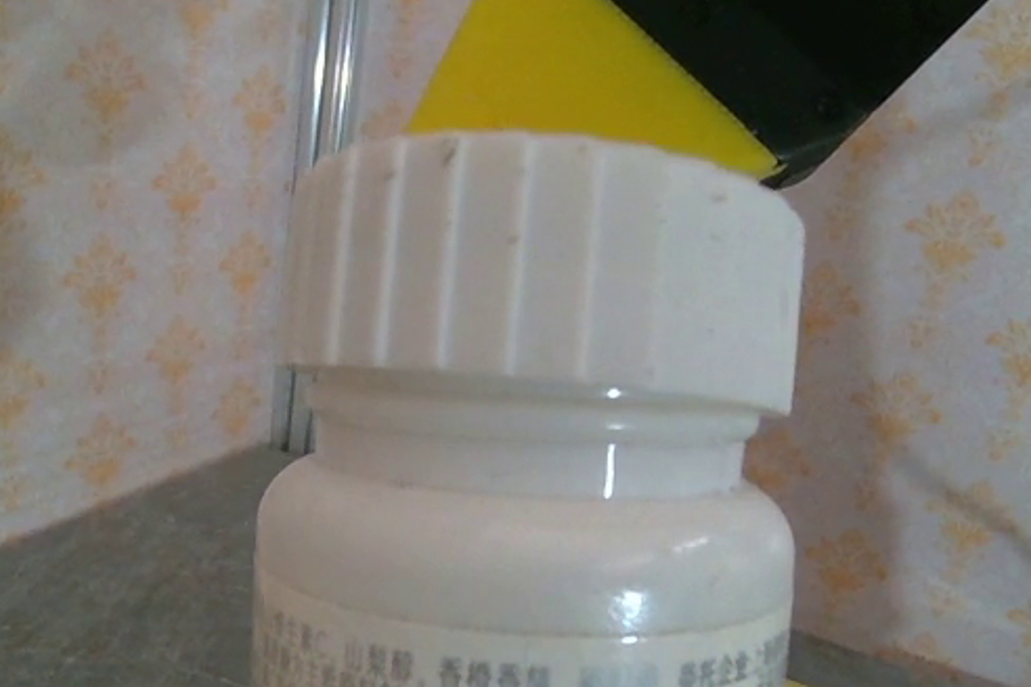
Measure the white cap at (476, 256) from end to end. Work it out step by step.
Real size ≈ 3.7 cm
Endpoints: (289, 239), (798, 286)
Size in the image = √((798 − 289)² + (286 − 239)²) = 511 px
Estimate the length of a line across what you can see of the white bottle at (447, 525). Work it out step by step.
Real size ≈ 3.9 cm
Endpoints: (260, 520), (788, 535)
Size in the image = √((788 − 260)² + (535 − 520)²) = 528 px
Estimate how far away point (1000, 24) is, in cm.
50.7
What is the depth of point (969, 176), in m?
0.530
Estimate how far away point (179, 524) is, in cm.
57.3
